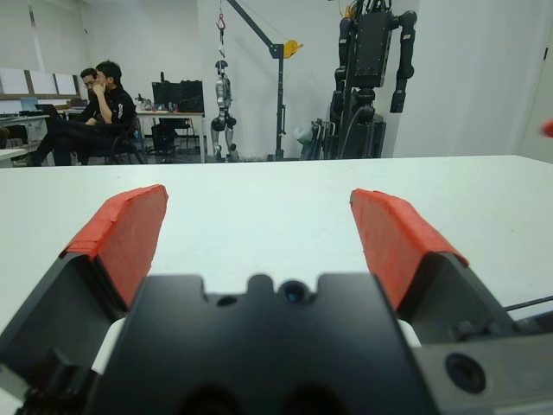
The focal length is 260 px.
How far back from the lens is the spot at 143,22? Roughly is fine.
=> 3.9m
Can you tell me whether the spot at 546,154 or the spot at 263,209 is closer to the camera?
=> The spot at 263,209
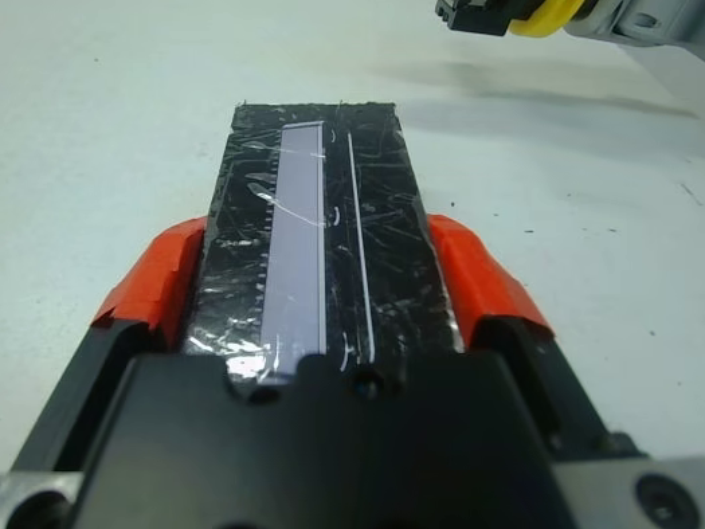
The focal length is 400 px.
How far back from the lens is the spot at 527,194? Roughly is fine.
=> 0.2m
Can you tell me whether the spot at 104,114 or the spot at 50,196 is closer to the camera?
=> The spot at 50,196
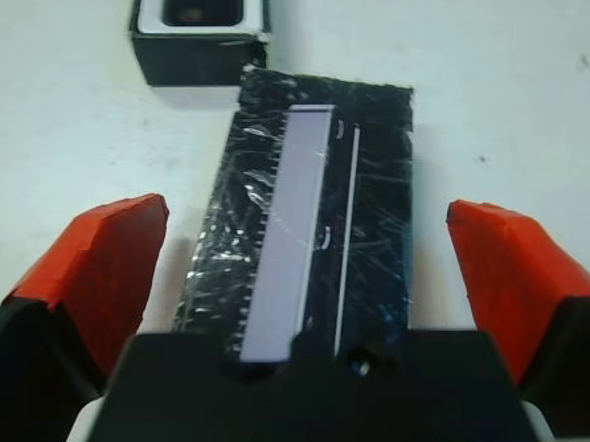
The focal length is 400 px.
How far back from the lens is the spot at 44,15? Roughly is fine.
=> 0.2m
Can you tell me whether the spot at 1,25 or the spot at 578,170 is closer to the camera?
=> The spot at 578,170
